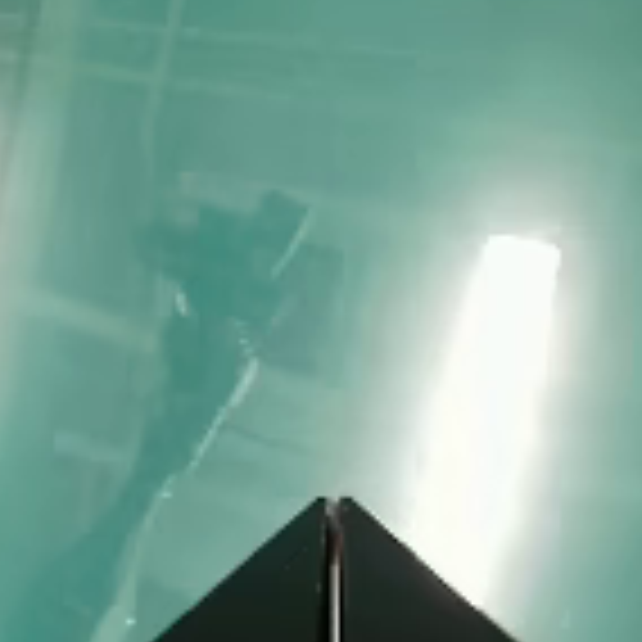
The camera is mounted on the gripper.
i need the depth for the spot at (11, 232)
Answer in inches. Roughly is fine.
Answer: about 19in
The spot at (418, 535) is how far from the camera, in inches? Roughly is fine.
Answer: about 15in
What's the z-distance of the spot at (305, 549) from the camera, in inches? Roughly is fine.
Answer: about 6in
